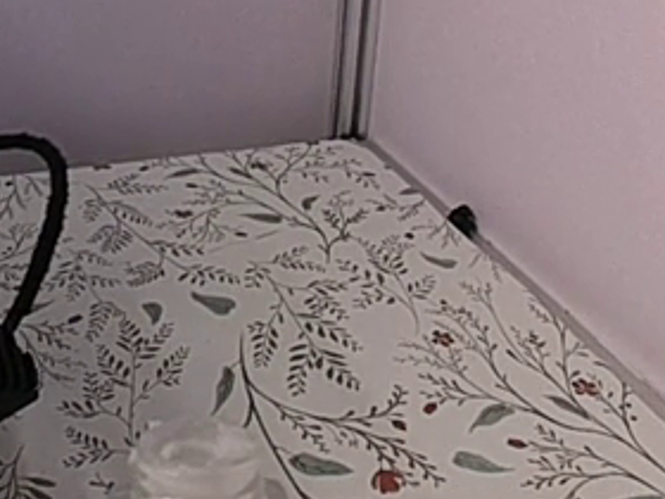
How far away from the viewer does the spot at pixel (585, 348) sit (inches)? Maybe 19.6 in.
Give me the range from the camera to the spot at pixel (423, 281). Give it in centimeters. Somewhere near 54.9 cm.
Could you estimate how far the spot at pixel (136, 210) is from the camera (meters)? The depth is 0.594 m.
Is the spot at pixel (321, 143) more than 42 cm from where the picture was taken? yes
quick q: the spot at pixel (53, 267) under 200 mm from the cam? no
